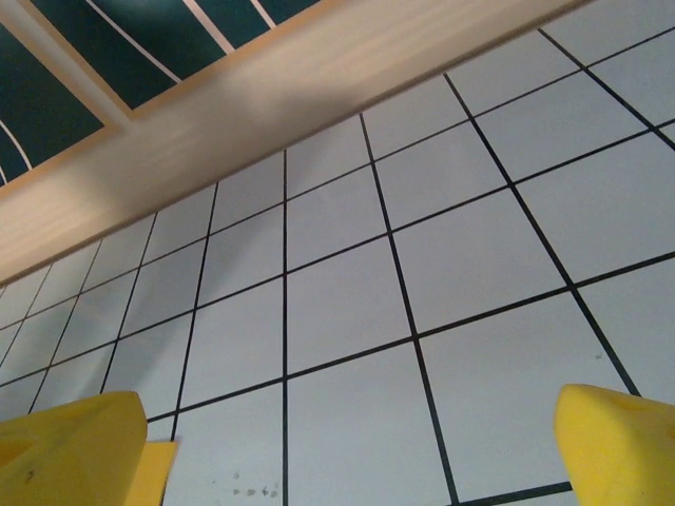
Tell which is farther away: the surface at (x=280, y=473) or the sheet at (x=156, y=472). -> The sheet at (x=156, y=472).
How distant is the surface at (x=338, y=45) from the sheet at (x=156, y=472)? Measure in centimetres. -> 44.4 centimetres.
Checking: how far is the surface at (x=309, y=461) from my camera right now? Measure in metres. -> 0.257 metres.
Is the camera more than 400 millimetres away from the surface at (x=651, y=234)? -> No.
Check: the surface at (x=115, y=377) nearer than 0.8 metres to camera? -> Yes.
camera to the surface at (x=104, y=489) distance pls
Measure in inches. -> 3.2 inches.
